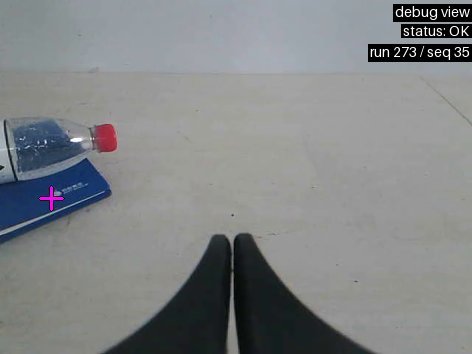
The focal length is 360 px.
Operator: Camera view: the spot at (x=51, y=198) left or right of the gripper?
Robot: Looks like left.
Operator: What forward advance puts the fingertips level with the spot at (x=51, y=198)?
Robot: About 23.6 cm.
